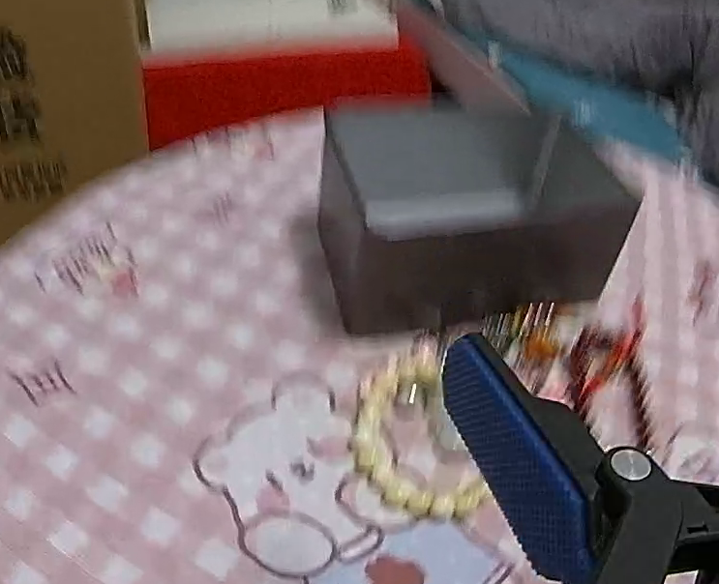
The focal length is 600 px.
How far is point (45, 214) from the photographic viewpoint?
1000 millimetres

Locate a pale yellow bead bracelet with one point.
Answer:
(404,458)

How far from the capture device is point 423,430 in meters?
0.24

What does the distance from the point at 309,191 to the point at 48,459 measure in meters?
0.21

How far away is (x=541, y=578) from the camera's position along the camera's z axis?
0.657 feet

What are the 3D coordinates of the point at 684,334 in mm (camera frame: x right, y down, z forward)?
(181, 31, 295)

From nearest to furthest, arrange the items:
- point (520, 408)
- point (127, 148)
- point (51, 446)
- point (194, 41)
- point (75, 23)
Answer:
1. point (520, 408)
2. point (51, 446)
3. point (75, 23)
4. point (127, 148)
5. point (194, 41)

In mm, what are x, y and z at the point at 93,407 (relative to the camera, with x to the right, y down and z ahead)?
(-106, 51, 226)

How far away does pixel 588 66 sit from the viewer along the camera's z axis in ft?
3.83

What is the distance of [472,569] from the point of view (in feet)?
0.66

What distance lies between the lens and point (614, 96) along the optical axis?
114.4 centimetres

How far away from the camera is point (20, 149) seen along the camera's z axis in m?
0.89

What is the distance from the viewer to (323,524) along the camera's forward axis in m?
0.21

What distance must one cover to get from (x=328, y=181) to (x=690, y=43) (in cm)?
110.0

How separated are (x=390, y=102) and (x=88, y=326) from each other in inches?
53.09

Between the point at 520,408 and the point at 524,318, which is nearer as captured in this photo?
the point at 520,408

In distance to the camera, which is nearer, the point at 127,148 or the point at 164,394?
the point at 164,394

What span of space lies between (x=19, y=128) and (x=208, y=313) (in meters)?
0.82
